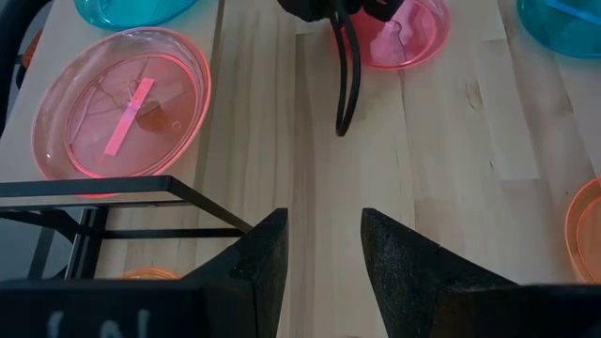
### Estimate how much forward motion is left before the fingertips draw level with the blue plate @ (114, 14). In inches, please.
9.0 inches

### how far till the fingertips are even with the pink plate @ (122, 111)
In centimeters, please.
15.7 centimeters

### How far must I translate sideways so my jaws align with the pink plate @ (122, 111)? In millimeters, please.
161 millimeters to the left

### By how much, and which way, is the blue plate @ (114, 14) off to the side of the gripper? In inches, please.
7.6 inches to the left

